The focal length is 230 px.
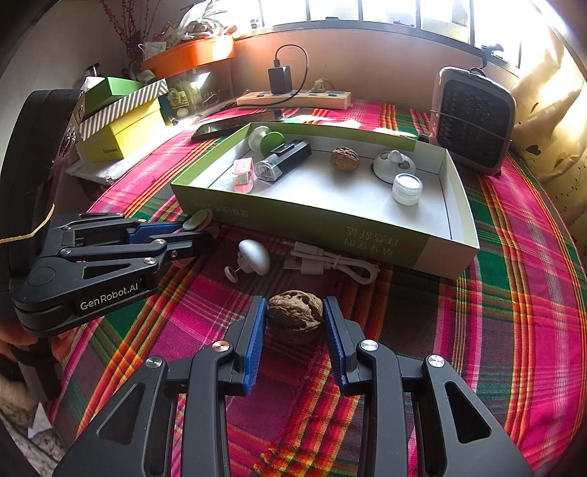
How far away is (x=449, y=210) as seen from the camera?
0.535 ft

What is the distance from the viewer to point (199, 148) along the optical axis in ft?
1.005

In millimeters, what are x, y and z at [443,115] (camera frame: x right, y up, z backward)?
(188, 163, -198)

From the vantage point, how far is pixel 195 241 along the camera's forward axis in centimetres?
15.1

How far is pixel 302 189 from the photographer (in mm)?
205

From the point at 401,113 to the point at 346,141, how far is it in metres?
0.269

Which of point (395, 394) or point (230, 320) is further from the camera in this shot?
point (230, 320)

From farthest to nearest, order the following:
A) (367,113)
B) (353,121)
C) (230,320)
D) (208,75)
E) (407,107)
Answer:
(208,75), (407,107), (367,113), (353,121), (230,320)

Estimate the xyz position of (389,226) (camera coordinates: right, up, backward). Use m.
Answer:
(0.055, 0.011, -0.119)

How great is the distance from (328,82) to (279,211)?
0.462m

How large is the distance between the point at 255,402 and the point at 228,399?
0.61 inches

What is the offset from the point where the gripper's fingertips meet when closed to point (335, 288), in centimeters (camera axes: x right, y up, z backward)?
(2.7, 1.0, -0.9)

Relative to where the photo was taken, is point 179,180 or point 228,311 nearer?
point 228,311

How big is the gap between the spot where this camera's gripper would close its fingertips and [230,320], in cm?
4.0

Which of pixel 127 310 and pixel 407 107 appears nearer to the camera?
pixel 127 310

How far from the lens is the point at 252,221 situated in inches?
6.50

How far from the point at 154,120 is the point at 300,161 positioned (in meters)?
0.437

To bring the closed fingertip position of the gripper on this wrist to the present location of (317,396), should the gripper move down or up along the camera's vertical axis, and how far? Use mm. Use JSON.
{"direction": "down", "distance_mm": 41}

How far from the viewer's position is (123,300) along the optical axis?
0.084 metres

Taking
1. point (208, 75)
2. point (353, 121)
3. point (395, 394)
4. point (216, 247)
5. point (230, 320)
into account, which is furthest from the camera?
point (208, 75)

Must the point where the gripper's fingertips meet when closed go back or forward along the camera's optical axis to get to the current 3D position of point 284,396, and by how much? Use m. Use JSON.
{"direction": "back", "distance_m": 0.030}

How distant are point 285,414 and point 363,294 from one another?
8.4 cm

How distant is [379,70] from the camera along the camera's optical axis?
39.0cm

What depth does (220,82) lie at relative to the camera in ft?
1.656

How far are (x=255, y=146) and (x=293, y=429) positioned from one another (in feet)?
0.874

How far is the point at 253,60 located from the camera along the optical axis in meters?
0.487

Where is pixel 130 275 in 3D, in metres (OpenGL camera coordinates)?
(-0.075, -0.013, -0.085)
